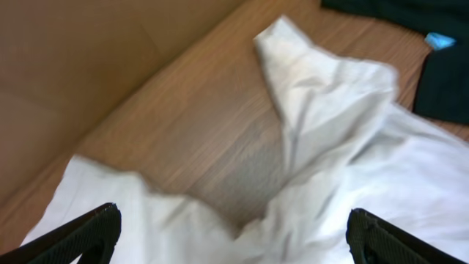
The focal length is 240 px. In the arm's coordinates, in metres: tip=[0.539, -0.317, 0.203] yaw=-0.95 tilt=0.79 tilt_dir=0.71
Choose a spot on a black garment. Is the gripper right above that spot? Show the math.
Black garment: pixel (427, 15)
Where the gripper would land: (248, 215)
Gap right in the picture ≈ 0.250 m
Gap up in the picture ≈ 0.262 m
Picture right, in the arm's axes = (cos(yaw), sin(yaw)) = (cos(-0.95), sin(-0.95)) = (0.582, -0.813)
Picture up, in the arm's axes = (-sin(yaw), cos(yaw)) = (0.813, 0.582)
Move = gap right × picture right + gap up × picture up = 0.250 × (0.582, -0.813) + 0.262 × (0.813, 0.582) = (0.359, -0.051) m
New position = tip + move = (0.539, -0.317) + (0.359, -0.051) = (0.898, -0.368) m
Length of the move = √(0.359² + (-0.051)²) = 0.363 m
Lined up (within 0.02 m)? 0.363 ≥ 0.02, so no
